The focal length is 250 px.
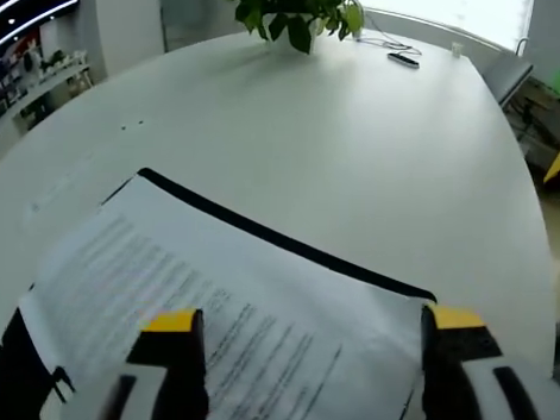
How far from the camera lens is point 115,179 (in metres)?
0.256

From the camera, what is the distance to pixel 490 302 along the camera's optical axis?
0.134 metres

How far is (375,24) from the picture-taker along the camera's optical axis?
1525 mm

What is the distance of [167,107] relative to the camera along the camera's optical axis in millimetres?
384

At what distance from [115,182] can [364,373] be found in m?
0.303

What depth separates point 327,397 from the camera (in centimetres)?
10.5

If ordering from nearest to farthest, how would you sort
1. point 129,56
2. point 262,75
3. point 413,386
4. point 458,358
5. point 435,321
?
point 458,358, point 435,321, point 413,386, point 262,75, point 129,56

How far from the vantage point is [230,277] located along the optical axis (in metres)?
0.162

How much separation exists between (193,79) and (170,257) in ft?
1.540

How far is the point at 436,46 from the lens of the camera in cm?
106.9

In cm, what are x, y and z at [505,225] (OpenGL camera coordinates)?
(23.3, -2.1, -18.2)

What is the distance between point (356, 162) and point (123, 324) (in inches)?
10.30

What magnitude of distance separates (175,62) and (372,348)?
859 millimetres

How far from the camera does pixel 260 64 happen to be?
534 millimetres

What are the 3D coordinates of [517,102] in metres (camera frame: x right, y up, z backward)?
(1.806, 0.816, -1.128)

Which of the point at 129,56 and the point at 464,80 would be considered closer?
the point at 464,80

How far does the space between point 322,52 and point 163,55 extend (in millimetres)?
642

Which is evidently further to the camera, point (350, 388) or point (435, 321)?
point (350, 388)

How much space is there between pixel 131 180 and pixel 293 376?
0.248 metres

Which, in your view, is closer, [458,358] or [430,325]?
[458,358]

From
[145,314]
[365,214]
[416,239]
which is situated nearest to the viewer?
[145,314]

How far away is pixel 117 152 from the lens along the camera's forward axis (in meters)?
0.297

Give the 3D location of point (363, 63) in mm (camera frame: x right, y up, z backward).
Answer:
(209, 385, -551)
